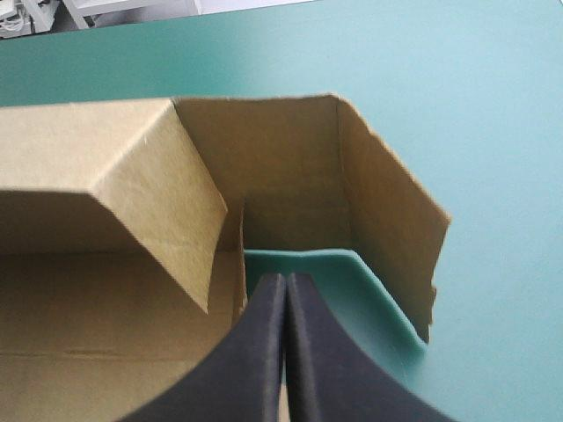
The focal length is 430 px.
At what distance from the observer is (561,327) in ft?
1.049

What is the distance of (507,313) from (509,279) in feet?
0.095

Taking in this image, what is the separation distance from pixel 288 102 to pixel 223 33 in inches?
15.32

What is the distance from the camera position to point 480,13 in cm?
54.7

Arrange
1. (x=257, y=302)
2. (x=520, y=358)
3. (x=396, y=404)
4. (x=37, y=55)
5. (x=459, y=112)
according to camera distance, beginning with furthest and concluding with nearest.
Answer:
(x=37, y=55), (x=459, y=112), (x=520, y=358), (x=257, y=302), (x=396, y=404)

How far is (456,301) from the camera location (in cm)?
34.3

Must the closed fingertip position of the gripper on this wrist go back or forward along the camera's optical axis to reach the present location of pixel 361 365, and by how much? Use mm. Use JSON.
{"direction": "back", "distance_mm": 46}

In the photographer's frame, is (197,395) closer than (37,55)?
Yes

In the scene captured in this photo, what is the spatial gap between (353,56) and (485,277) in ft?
0.997

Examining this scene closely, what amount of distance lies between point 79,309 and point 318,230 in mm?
213

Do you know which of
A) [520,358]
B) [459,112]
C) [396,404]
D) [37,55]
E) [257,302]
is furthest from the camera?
[37,55]

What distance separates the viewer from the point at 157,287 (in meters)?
0.374

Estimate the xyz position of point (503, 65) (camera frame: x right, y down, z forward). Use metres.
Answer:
(0.247, -0.139, 0.486)

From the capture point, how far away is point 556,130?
1.388ft

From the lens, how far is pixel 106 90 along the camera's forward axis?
1.849 ft

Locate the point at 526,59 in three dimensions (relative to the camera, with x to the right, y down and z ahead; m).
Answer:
(0.272, -0.146, 0.486)

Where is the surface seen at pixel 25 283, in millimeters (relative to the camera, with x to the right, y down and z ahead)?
(-229, 84, 394)

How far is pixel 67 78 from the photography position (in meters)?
0.590

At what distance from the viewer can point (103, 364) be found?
13.40 inches

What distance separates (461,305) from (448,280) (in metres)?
0.021

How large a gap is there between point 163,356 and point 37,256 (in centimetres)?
16.6

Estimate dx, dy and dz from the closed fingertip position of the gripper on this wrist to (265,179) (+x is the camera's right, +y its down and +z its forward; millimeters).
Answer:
(-12, -40, 184)

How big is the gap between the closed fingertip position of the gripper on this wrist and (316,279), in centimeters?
25.5

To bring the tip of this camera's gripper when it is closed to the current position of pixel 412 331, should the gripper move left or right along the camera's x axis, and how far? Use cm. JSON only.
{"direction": "right", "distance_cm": 9.9}

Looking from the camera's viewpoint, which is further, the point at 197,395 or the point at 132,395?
the point at 132,395

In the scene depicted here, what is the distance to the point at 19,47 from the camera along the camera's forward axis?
0.653m

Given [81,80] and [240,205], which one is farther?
[81,80]
